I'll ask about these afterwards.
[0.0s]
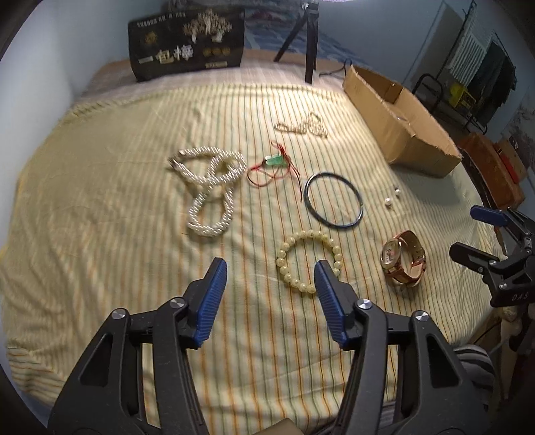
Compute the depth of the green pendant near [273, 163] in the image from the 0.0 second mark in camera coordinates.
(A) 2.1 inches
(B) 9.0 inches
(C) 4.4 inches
B
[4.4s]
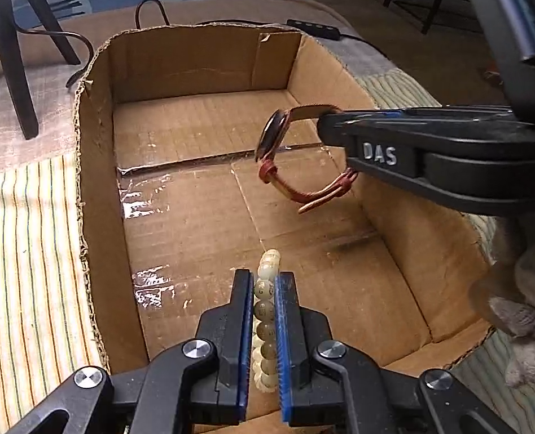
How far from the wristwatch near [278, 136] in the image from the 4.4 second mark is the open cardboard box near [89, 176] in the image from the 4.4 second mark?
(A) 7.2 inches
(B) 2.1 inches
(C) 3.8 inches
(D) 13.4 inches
C
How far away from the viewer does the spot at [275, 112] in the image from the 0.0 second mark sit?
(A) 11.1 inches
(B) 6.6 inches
A
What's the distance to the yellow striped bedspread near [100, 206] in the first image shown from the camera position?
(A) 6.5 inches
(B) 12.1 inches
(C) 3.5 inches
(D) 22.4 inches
A
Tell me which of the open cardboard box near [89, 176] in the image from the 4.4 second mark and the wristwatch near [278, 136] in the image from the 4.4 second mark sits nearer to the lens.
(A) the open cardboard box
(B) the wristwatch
A
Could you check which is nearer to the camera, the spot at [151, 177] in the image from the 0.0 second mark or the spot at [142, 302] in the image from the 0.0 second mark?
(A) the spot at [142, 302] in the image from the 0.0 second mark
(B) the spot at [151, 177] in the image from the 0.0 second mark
A
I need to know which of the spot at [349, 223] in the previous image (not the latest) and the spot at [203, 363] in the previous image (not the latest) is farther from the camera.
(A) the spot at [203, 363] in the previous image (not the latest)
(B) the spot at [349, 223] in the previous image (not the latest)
B
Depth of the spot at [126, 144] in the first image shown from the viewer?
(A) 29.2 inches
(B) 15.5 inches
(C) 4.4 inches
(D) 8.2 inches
D
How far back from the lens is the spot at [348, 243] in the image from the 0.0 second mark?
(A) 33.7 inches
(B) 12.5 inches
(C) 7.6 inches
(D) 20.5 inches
C
